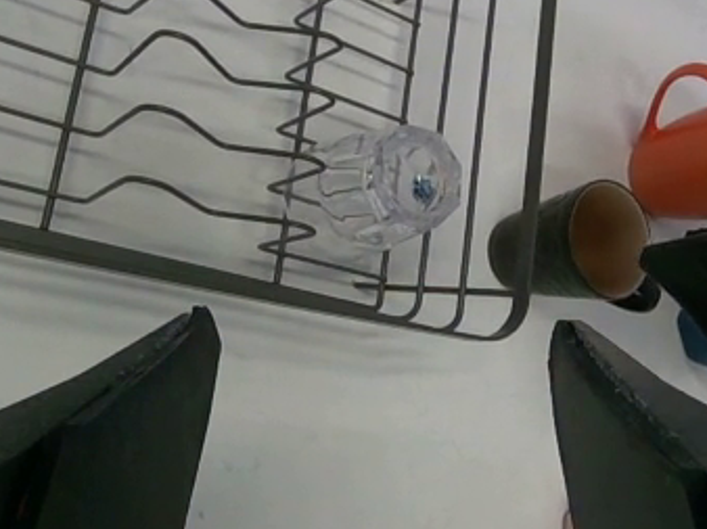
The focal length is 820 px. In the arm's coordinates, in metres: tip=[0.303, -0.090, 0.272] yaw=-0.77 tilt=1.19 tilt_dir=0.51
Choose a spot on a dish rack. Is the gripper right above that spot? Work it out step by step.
Dish rack: at (74, 3)
Where the gripper would land: (50, 377)
Offset right in the picture ≈ -0.009 m, ignoring height (the point only appears right of the landing spot because of the viewpoint)
Offset up in the picture ≈ 0.172 m
Picture right, in the arm's axes = (cos(yaw), sin(yaw)) = (cos(-0.77), sin(-0.77)) = (0.718, -0.696)
Picture up, in the arm's axes = (-sin(yaw), cos(yaw)) = (0.696, 0.718)
Move = offset right × picture right + offset up × picture up = -0.009 × (0.718, -0.696) + 0.172 × (0.696, 0.718) = (0.113, 0.130) m
Target = tip + move = (0.303, -0.090) + (0.113, 0.130) = (0.416, 0.040) m
Distance to move = √(0.113² + 0.130²) = 0.172 m
Lined up (within 0.02 m)? 0.172 ≥ 0.02, so no
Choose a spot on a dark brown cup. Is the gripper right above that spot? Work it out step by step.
Dark brown cup: at (590, 243)
Where the gripper would land: (50, 377)
Offset right in the picture ≈ 0.271 m
Offset up in the picture ≈ 0.085 m
Picture right, in the arm's axes = (cos(yaw), sin(yaw)) = (cos(-0.77), sin(-0.77)) = (0.718, -0.696)
Picture up, in the arm's axes = (-sin(yaw), cos(yaw)) = (0.696, 0.718)
Move = offset right × picture right + offset up × picture up = 0.271 × (0.718, -0.696) + 0.085 × (0.696, 0.718) = (0.254, -0.128) m
Target = tip + move = (0.303, -0.090) + (0.254, -0.128) = (0.557, -0.218) m
Distance to move = √(0.254² + (-0.128)²) = 0.284 m
Lined up (within 0.02 m)? 0.284 ≥ 0.02, so no
